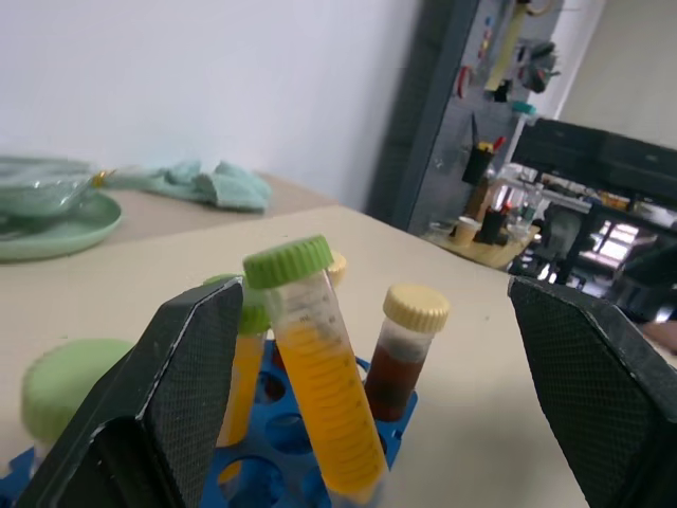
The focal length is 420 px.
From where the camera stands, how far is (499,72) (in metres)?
1.247

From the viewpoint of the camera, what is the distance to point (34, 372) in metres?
0.119

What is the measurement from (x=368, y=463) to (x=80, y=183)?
41.3cm

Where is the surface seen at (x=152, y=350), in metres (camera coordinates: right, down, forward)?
(-0.029, 0.015, 0.065)

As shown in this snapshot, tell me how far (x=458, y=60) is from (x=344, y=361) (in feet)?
3.550

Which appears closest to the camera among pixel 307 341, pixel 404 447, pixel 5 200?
pixel 307 341

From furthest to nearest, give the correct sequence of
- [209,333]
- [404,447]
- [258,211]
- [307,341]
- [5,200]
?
[258,211], [5,200], [404,447], [307,341], [209,333]

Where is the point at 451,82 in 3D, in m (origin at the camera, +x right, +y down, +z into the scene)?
(0.294, -0.449, 1.066)

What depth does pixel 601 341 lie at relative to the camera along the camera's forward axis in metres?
0.068

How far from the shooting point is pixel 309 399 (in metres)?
0.160

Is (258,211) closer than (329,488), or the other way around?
(329,488)

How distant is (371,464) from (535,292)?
0.115 metres

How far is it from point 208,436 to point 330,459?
0.104 metres

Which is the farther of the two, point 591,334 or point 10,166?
point 10,166

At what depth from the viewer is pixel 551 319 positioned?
0.271 ft

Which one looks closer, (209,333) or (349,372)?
(209,333)

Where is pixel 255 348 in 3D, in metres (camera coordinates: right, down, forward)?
(-0.036, 0.042, 0.184)

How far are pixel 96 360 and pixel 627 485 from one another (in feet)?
0.441

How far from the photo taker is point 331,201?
0.824 m

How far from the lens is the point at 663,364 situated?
0.205 feet

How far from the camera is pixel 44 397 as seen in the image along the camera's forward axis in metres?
0.113

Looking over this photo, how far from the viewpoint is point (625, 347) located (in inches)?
2.59
